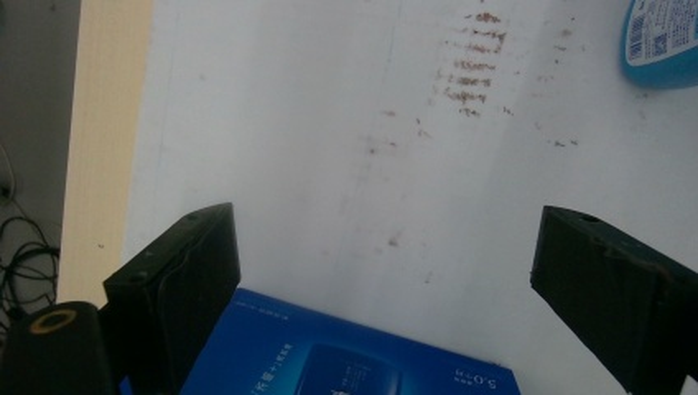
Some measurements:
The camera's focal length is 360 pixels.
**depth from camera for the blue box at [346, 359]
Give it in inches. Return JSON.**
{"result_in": 9.9}

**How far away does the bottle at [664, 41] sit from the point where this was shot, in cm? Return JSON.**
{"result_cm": 19.9}

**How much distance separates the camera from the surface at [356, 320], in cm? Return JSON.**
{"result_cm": 30.8}

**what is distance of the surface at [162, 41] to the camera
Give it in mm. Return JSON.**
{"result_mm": 300}

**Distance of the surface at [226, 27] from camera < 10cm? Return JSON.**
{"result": false}

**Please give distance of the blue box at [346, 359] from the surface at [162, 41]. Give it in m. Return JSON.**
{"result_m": 0.295}

